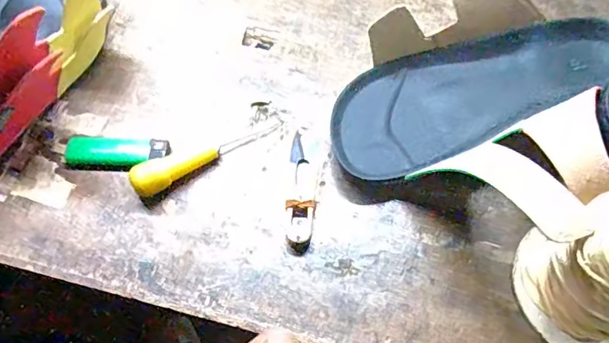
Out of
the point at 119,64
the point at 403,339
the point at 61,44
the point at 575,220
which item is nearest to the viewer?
the point at 575,220

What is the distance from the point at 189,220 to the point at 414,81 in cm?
21.9

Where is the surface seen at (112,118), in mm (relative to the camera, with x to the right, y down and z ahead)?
(-165, -45, 415)

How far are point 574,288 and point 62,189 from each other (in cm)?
37.3

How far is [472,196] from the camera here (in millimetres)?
378

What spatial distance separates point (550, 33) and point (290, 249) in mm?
286

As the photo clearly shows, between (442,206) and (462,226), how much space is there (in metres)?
0.021

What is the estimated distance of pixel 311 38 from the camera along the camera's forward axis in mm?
452

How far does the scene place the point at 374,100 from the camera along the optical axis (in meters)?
0.404

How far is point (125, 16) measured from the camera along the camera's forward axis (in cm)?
46.2

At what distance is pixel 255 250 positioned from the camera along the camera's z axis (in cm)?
35.6

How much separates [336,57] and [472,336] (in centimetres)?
26.0

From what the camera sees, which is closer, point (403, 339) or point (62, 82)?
point (403, 339)

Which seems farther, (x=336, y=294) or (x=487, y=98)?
(x=487, y=98)

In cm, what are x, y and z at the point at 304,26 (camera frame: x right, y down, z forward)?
(-0.1, -13.5, 45.8)

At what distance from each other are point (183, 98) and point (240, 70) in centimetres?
5.6

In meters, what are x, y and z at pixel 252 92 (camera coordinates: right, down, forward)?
(-0.045, -0.069, 0.424)

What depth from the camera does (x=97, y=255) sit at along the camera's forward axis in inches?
13.89

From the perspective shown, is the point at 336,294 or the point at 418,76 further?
the point at 418,76

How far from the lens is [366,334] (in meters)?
0.329

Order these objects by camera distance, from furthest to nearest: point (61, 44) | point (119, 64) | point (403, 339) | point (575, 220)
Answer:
point (119, 64) > point (61, 44) > point (403, 339) > point (575, 220)

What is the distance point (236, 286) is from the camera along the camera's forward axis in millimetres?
344

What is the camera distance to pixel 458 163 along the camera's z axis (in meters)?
0.338
